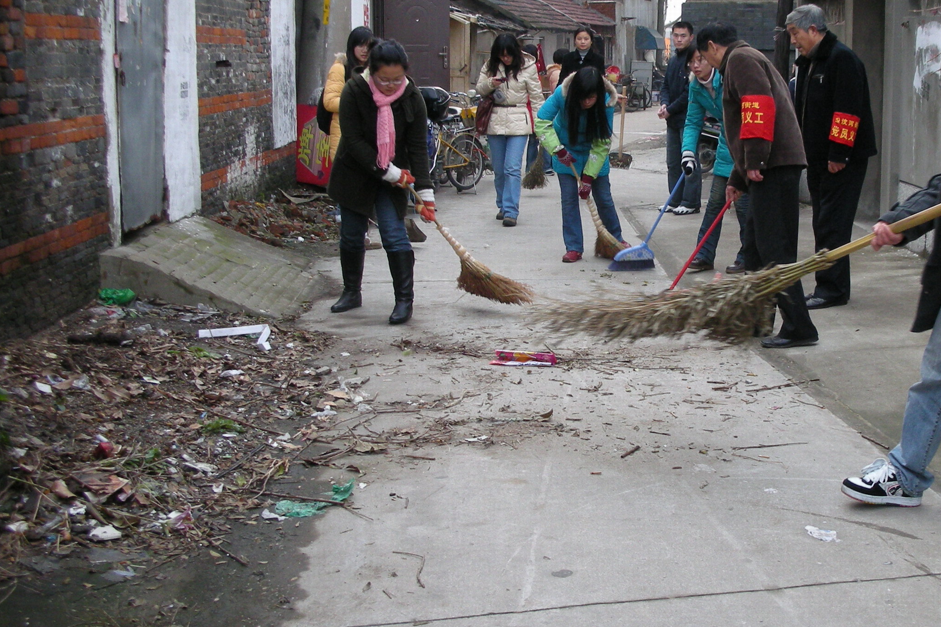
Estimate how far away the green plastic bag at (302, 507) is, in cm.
410.5
